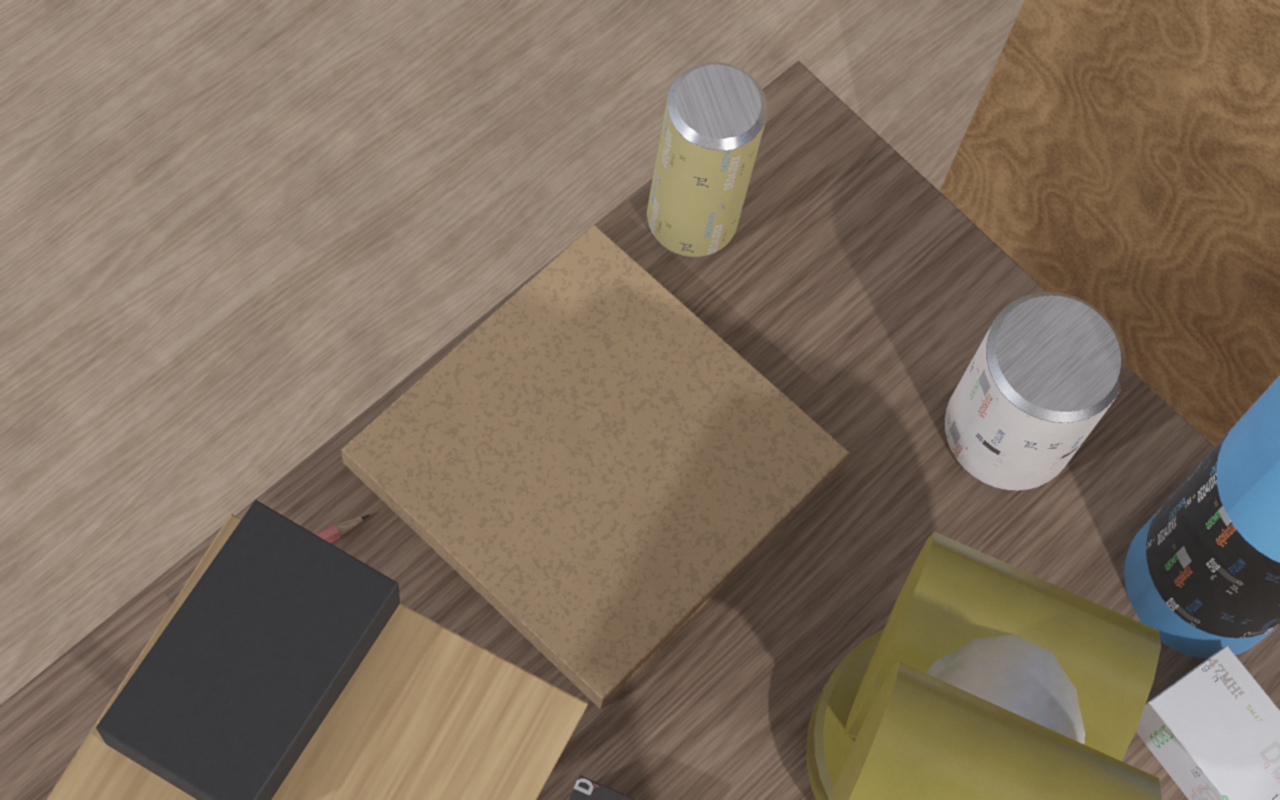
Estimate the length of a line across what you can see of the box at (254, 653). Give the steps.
Physical size ≈ 11.4 cm
Edge pixels: (170, 783), (328, 542)
Apparent size = √((328 - 170)² + (783 - 542)²) = 288 px
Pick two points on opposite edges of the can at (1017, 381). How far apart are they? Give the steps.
Physical size ≈ 7.2 cm
Edge pixels: (974, 356), (1093, 427)
Apparent size = √((1093 - 974)² + (427 - 356)²) = 139 px
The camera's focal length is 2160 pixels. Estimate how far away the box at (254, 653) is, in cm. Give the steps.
Distance = focal length × physical size / apparent size = 2160 × 11.4 / 288 = 85.5 cm
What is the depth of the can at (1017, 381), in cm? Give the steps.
Distance = focal length × physical size / apparent size = 2160 × 7.2 / 139 = 111.9 cm
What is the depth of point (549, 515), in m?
1.15
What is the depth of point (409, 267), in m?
2.07
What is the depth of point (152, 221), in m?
2.06
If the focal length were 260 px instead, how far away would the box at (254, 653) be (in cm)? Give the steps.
Distance = focal length × physical size / apparent size = 260 × 11.4 / 288 = 10.3 cm
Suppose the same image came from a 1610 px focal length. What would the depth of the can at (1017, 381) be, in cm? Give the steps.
Distance = focal length × physical size / apparent size = 1610 × 7.2 / 139 = 83.4 cm
